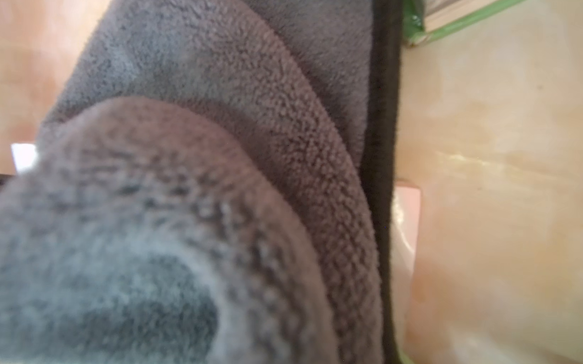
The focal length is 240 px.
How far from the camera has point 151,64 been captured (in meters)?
0.073

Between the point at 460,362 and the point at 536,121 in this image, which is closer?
the point at 536,121

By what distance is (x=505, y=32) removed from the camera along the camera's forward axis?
0.070 meters

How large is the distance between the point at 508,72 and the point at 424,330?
91 mm

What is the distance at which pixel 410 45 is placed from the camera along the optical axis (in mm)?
80

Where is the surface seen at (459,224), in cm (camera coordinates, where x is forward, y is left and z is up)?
(8.5, -6.0, -1.4)

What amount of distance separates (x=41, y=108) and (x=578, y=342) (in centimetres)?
30.5

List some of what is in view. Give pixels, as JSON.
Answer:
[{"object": "cloth", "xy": [212, 141]}]

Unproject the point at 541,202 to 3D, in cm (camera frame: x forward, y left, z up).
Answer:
(7.5, -7.9, -0.6)

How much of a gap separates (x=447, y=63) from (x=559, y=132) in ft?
0.123

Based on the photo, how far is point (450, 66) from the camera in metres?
0.077

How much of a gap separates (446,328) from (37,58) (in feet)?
0.924

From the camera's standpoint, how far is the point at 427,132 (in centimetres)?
8.3

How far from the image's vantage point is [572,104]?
68mm

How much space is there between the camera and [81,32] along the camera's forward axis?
0.472ft

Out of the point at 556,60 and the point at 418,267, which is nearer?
the point at 556,60

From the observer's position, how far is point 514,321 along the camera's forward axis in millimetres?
84

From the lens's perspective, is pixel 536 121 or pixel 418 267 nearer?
pixel 536 121
